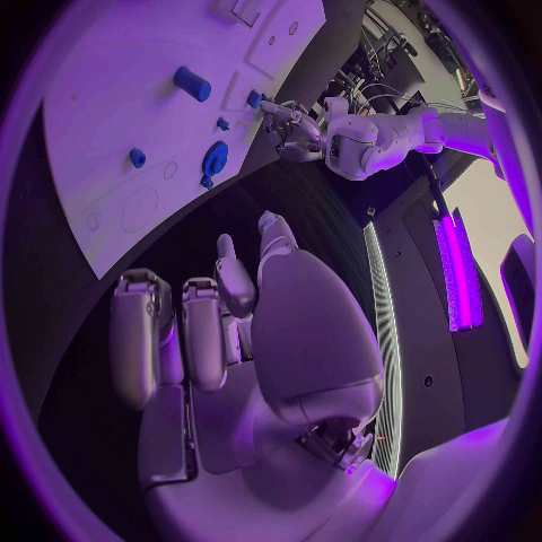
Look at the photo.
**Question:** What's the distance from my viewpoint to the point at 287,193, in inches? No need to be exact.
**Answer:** 41 in

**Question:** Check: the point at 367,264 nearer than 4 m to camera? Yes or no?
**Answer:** yes

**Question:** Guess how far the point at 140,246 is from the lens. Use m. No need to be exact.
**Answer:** 0.23 m

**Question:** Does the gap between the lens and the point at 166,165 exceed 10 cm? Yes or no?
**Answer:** yes

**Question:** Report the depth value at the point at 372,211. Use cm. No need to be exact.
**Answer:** 243 cm

